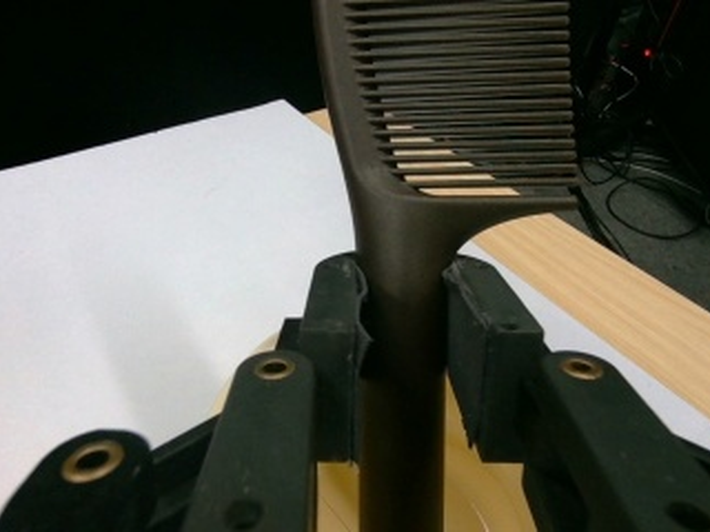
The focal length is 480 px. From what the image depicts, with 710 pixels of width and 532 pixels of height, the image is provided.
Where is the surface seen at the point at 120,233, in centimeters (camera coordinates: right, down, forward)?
(-14.6, -2.0, 30.3)

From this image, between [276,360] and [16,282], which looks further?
[16,282]

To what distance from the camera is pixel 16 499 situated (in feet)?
0.171

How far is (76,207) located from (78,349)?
0.406 ft

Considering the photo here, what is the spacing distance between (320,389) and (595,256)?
12.10 inches

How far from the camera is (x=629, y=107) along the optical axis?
5.374 ft

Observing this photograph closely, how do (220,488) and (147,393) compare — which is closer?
(220,488)

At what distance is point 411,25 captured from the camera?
3.80 inches

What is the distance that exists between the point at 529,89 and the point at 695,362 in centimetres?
25.0

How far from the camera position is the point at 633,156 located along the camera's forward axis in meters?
1.665

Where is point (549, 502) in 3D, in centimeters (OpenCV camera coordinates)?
(2.8, 3.4, 6.8)

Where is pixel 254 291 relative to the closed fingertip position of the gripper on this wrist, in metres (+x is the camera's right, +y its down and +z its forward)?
(-0.067, 0.008, 0.160)

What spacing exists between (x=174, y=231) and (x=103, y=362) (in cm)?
10.0

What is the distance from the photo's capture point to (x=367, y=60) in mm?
99

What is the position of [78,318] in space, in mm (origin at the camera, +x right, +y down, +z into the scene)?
(-145, 27, 253)

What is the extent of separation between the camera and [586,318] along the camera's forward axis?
28.7 centimetres

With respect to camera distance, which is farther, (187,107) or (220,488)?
(187,107)

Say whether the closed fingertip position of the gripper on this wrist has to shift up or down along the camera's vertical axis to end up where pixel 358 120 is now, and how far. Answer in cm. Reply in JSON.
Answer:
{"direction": "up", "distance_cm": 3.6}

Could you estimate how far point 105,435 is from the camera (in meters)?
0.062

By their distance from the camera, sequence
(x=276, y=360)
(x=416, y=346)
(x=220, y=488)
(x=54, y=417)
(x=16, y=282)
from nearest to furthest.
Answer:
(x=220, y=488), (x=276, y=360), (x=416, y=346), (x=54, y=417), (x=16, y=282)

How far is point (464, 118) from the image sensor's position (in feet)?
0.318

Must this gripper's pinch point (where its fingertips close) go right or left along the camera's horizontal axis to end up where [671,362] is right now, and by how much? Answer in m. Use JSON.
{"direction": "right", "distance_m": 0.167}

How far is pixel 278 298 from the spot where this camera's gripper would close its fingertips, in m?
0.165

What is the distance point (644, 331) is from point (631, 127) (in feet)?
5.564

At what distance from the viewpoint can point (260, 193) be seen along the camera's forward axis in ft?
1.118

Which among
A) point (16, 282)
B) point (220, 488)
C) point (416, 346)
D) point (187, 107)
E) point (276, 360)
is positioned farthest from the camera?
point (187, 107)

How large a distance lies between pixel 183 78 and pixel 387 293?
0.596m
